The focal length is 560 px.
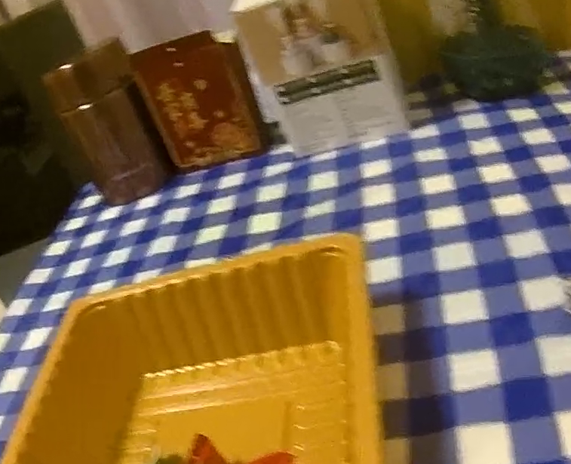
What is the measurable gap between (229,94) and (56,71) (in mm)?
209

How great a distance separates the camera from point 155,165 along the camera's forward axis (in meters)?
0.69

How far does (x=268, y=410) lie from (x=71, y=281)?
1.069ft

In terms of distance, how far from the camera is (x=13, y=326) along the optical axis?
1.758 ft

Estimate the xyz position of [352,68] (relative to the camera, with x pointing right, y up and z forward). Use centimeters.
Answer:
(6.9, 17.2, 56.8)

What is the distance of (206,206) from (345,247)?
0.938 feet

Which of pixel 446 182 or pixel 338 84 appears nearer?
pixel 446 182

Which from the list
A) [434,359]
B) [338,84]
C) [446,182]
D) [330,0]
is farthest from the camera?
[338,84]

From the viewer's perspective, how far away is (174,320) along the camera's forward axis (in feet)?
1.26

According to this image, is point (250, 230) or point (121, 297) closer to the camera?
point (121, 297)

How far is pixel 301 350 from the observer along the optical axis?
0.37 m

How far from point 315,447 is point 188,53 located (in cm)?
46.3

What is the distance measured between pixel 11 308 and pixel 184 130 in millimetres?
286

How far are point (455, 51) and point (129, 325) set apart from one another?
45.5 cm

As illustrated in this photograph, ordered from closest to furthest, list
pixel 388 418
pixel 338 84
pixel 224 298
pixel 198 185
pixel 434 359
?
pixel 388 418 < pixel 434 359 < pixel 224 298 < pixel 338 84 < pixel 198 185

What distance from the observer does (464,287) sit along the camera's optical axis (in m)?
0.37

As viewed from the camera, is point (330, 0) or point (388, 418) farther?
point (330, 0)

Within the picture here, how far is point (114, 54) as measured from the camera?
636 millimetres

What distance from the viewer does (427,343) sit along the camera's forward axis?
0.34 m

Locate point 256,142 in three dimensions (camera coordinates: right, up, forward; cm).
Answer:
(-3.4, 10.7, 66.7)

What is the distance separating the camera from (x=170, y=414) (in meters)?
0.36

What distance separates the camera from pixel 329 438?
1.000ft

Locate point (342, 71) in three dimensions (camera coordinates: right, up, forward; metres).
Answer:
(0.058, 0.169, 0.571)
